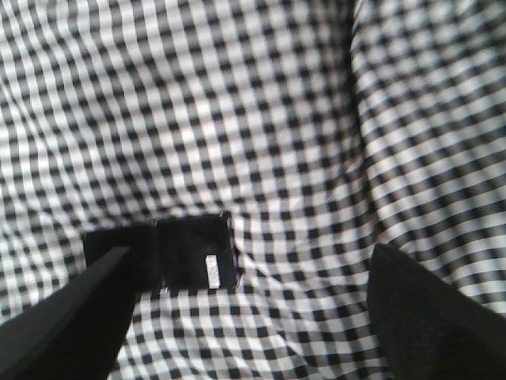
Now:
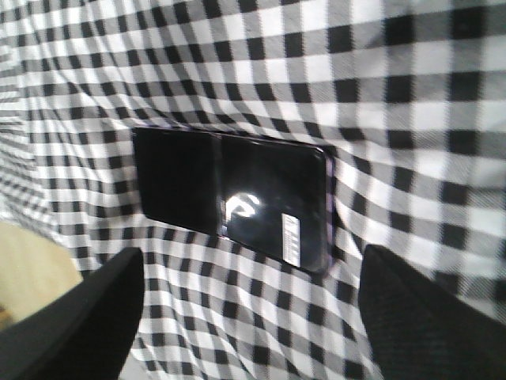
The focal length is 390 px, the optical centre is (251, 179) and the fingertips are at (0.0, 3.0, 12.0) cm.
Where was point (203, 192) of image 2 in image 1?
[145, 263]
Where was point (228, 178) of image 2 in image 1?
[164, 248]
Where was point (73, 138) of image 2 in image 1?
[33, 250]
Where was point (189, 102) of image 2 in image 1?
[137, 205]
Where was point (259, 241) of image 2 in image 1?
[191, 280]
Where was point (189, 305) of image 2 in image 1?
[145, 344]
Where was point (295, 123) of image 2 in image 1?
[209, 202]
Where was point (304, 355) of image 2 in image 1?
[233, 337]
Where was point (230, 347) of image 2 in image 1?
[182, 360]
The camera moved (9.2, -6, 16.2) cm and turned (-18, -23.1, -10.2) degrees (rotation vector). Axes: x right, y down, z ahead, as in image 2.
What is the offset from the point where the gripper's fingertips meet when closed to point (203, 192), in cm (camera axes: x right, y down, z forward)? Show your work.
Same point in image 1: (145, 263)
Lens distortion: small
Corrected for the turn = (145, 263) rotated by (18, 23.1, 10.2) degrees = (304, 132)
Parallax in x = 304 − 203 = 101 px
Pixels from centre = 304 − 251 = 53 px
Depth = (focal length × move right − pixels from centre × move ahead) / parallax = (390 × 9.2 − 53 × 16.2) / 101 = (3588 − 858.6) / 101 = 2729.4 / 101 = 27.0 cm
Right of the camera = (x − centre x) × depth / focal length = (203 − 251) × 27.0 / 390 = -3.3 cm
Down from the camera = (y − centre y) × depth / focal length = (192 − 179) × 27.0 / 390 = 0.9 cm
From the fingertips = (right, down, depth) − fingertips = (-3.3, 0.9, 27.0) − (0.0, 3.0, 12.0) = (-3.3, -2.1, 15.0) cm
Is that point where the fingertips would close? no
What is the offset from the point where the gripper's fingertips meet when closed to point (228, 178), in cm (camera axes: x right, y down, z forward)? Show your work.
Same point in image 1: (164, 248)
Lens distortion: small
Corrected for the turn = (164, 248) rotated by (18, 23.1, 10.2) degrees = (324, 121)
Parallax in x = 324 − 228 = 96 px
Pixels from centre = 324 − 251 = 73 px
Depth = (focal length × move right − pixels from centre × move ahead) / parallax = (390 × 9.2 − 73 × 16.2) / 96 = (3588 − 1182.6) / 96 = 2405.4 / 96 = 25.1 cm
Right of the camera = (x − centre x) × depth / focal length = (228 − 251) × 25.1 / 390 = -1.5 cm
Down from the camera = (y − centre y) × depth / focal length = (178 − 179) × 25.1 / 390 = -0.1 cm
From the fingertips = (right, down, depth) − fingertips = (-1.5, -0.1, 25.1) − (0.0, 3.0, 12.0) = (-1.5, -3.1, 13.1) cm
Is that point where the fingertips would close? no
